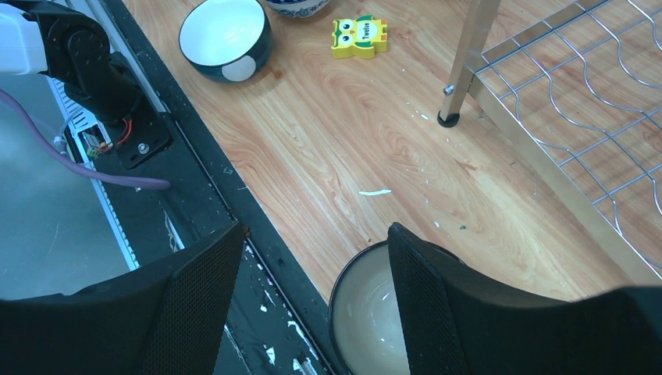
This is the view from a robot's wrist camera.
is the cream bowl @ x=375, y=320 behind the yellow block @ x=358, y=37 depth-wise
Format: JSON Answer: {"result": false}
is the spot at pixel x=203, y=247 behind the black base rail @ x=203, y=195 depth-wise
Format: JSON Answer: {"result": false}
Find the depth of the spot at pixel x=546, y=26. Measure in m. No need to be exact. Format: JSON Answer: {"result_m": 0.32}
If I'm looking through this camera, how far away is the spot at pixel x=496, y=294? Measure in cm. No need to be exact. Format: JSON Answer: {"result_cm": 7}
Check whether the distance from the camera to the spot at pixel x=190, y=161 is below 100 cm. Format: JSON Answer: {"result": true}
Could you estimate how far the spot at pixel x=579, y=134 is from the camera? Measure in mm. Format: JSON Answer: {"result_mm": 346}
